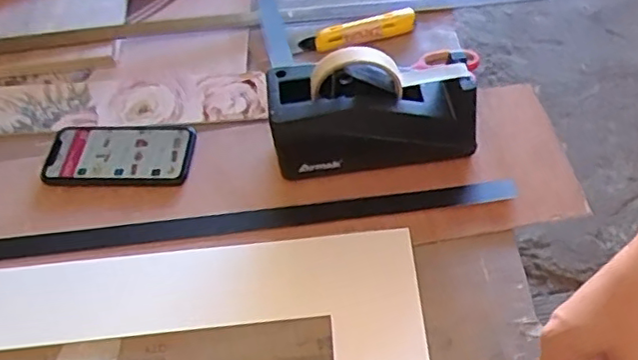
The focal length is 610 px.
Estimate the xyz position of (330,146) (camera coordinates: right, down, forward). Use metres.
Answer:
(0.012, -0.033, 0.598)

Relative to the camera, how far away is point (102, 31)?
0.775 metres

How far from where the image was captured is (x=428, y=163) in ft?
2.066

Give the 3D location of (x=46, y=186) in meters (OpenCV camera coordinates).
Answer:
(-0.278, 0.007, 0.650)

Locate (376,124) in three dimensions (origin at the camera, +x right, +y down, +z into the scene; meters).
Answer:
(0.055, -0.053, 0.578)

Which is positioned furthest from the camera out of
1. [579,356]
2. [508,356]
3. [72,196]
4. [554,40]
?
[554,40]

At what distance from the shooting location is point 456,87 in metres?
0.580

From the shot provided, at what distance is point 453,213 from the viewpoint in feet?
1.927

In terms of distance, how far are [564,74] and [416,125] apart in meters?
1.317

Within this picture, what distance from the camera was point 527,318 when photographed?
524 mm

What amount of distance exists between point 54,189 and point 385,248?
0.345m

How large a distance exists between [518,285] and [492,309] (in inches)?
1.35

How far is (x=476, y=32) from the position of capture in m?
1.750

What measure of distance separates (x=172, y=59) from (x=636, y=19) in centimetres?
168.6

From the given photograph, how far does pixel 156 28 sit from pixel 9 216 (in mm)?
279

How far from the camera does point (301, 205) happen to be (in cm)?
61.3

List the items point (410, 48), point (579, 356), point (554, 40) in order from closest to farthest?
point (579, 356) → point (410, 48) → point (554, 40)

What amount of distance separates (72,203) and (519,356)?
45.5 centimetres

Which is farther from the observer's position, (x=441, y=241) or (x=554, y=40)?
(x=554, y=40)

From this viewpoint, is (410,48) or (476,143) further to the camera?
(410,48)

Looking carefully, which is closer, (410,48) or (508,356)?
(508,356)

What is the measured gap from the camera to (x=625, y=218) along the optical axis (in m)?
1.352

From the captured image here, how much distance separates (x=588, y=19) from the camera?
1.895 metres
